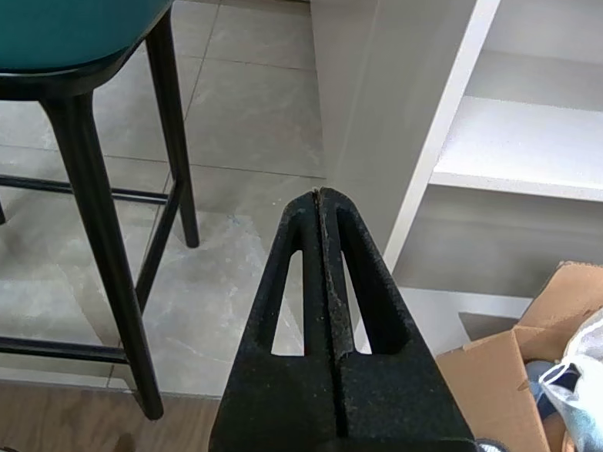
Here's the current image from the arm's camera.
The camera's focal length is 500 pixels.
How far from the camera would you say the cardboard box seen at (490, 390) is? 64.5 cm
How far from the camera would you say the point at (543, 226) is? 101.9 cm
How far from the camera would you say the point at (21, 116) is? 127.3 cm
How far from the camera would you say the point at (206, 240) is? 104.8 cm
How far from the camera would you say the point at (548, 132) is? 60.5 cm
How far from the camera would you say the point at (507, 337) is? 67.6 cm
